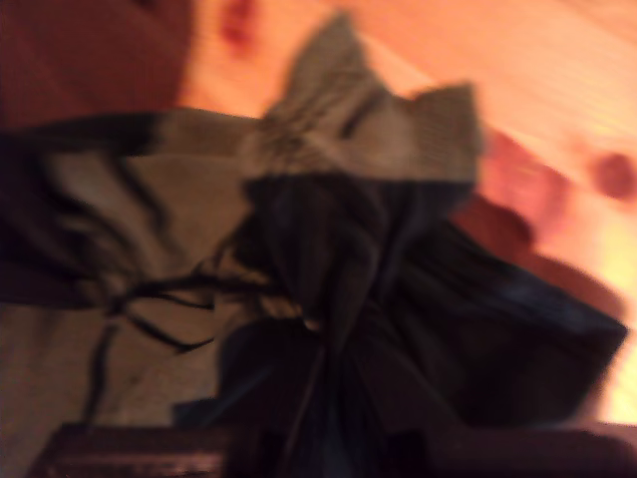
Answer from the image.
the surface at (11,435) depth (from camera) = 16.6 cm
depth to the underwear at (330,279) = 12.7 cm
point-to-point distance the surface at (11,435)–the underwear at (330,279) = 13.5 cm
depth reading for the surface at (293,446) = 7.9 cm
lens-to-surface at (599,180) distance = 14.1 cm
the surface at (198,336) distance to camera = 15.3 cm
depth margin the surface at (551,20) over the surface at (524,290) = 2.1 cm
